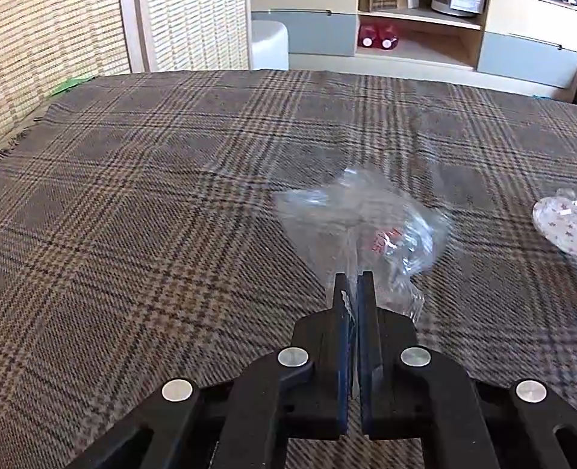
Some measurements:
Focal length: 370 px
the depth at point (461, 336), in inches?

Estimated at 7.4 in.

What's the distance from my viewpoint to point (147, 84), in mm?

Close to 468 mm.

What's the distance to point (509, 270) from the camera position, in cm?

Point (509, 270) sits about 21.4 cm away.

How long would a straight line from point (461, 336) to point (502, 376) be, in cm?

3.4 cm or so.

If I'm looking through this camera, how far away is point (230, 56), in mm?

Around 935 mm.

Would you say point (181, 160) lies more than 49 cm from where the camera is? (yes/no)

No.

